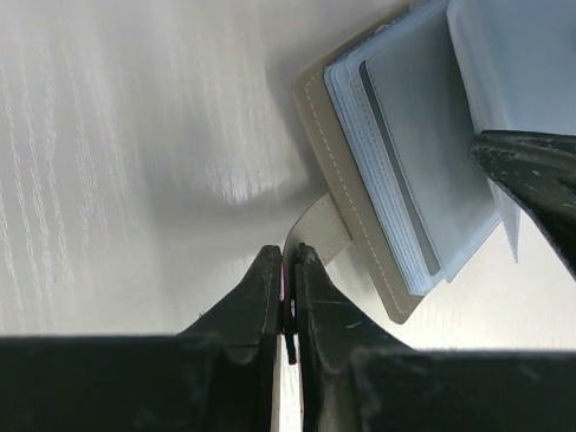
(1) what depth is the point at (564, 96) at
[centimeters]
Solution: 15.7 centimeters.
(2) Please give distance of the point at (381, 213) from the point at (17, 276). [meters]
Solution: 0.114 meters.
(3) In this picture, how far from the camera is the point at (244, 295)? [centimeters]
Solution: 10.1 centimeters.
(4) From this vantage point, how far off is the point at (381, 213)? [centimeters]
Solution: 15.9 centimeters.
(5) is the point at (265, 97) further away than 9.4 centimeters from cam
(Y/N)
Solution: Y.
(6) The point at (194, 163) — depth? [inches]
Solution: 5.8 inches.
